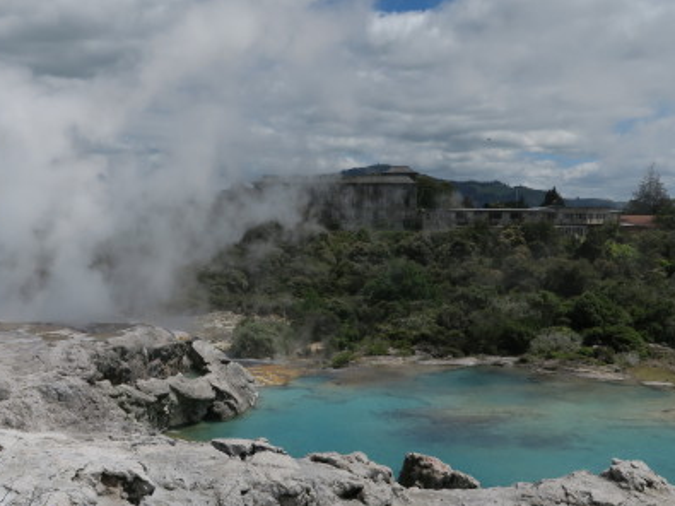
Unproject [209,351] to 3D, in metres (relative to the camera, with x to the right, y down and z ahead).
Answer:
(-4.62, 3.54, 26.75)

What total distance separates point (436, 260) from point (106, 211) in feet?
71.0

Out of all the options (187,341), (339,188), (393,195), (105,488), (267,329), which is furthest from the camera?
(393,195)

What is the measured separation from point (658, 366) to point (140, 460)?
23.3 m

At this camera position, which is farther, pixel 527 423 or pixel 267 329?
pixel 267 329

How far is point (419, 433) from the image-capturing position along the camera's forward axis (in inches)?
842

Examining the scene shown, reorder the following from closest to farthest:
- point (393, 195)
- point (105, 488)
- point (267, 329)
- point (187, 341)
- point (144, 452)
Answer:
point (105, 488)
point (144, 452)
point (187, 341)
point (267, 329)
point (393, 195)

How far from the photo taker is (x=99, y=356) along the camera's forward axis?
22152mm

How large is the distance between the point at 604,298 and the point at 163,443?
81.7 feet

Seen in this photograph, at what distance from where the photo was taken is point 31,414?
1893 centimetres

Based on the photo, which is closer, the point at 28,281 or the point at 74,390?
the point at 74,390

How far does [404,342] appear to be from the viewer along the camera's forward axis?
115ft

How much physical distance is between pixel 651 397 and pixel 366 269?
21682mm

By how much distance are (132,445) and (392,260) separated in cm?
3022

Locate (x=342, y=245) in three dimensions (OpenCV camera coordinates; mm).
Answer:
(337, -508, 49313)

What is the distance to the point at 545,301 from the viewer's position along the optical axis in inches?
1408

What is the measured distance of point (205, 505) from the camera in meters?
12.7

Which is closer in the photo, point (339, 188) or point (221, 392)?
point (221, 392)

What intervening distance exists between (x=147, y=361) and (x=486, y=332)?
16231 millimetres

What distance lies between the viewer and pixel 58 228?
32357mm

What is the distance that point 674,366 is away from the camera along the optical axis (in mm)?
30244

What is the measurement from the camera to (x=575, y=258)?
143 ft

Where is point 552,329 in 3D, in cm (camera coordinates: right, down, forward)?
(963, 340, 3332)
